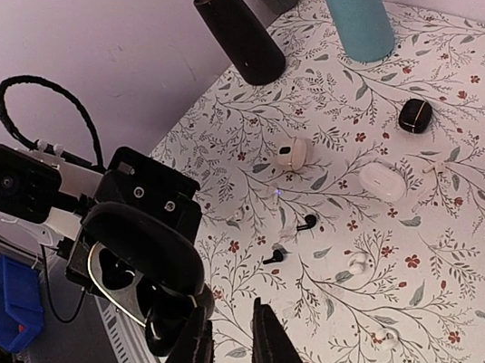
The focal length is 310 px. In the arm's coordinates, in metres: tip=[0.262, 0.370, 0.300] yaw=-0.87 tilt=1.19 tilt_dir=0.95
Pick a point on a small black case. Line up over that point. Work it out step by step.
Small black case: at (416, 113)
Where the gripper would land: (366, 338)
Gap right in the picture ~ 0.144 m
Gap up in the picture ~ 0.256 m
Picture right, in the arm's axes = (cos(yaw), sin(yaw)) = (cos(-0.87), sin(-0.87)) = (0.645, -0.764)
Picture up, in the arm's axes = (-sin(yaw), cos(yaw)) = (0.764, 0.645)
Move = gap right * picture right + gap up * picture up = 0.144 * (0.645, -0.764) + 0.256 * (0.764, 0.645) = (0.288, 0.055) m
Goal = tip + move = (0.262, 0.370) + (0.288, 0.055) = (0.550, 0.425) m
Length of the move = sqrt(0.288**2 + 0.055**2) = 0.293 m
Lined up before the move (within 0.02 m)? 0.293 >= 0.02, so no
